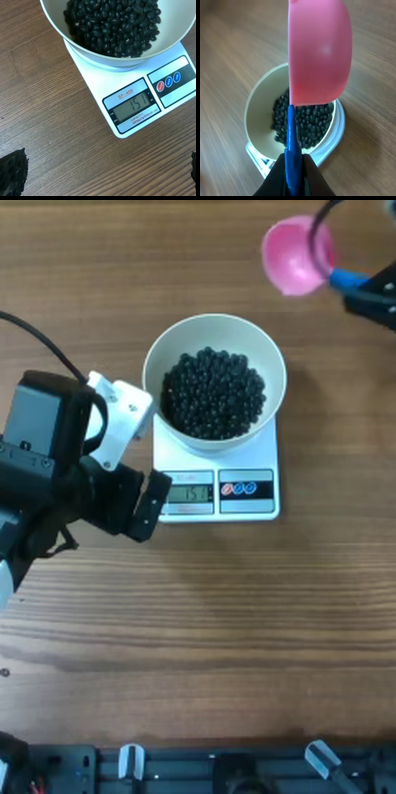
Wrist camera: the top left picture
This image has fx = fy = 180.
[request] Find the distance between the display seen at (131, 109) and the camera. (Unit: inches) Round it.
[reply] 10 in
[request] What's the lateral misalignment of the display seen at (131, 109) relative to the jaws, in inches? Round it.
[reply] 1 in right
